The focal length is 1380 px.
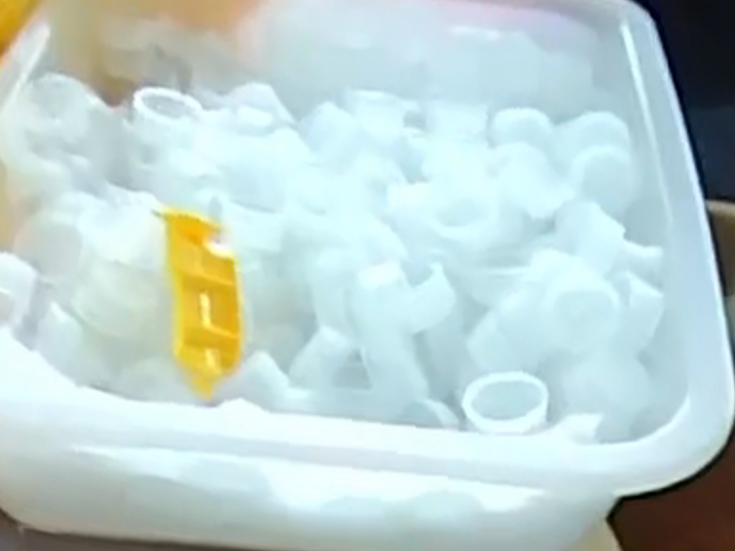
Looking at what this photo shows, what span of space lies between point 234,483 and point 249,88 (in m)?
0.249

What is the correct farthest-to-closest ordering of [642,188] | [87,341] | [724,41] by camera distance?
[724,41] > [642,188] > [87,341]

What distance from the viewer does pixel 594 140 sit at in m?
0.610

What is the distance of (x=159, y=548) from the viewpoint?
1.618 ft

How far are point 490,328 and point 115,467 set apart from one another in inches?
6.02

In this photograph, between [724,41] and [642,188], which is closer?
[642,188]

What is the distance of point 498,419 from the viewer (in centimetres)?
48.3

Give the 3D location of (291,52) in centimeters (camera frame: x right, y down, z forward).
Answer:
(-3.7, -10.8, 67.7)

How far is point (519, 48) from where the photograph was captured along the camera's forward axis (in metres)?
0.681

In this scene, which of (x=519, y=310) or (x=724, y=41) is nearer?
(x=519, y=310)

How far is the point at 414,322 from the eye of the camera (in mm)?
526

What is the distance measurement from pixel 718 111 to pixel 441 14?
540mm

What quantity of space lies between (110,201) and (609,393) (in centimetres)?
20.8

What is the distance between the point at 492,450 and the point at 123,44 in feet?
1.110

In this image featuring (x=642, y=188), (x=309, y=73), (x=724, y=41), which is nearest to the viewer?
(x=642, y=188)

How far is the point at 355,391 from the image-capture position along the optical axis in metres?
0.502

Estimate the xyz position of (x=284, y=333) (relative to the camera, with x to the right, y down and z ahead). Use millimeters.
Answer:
(-32, 23, 530)

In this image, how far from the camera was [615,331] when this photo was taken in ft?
1.699

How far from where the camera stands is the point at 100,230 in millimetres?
532

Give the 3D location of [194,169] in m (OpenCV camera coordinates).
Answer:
(-0.073, -0.045, 0.584)

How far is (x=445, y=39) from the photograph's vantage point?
0.693 meters

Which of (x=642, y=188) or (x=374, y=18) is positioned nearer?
(x=642, y=188)
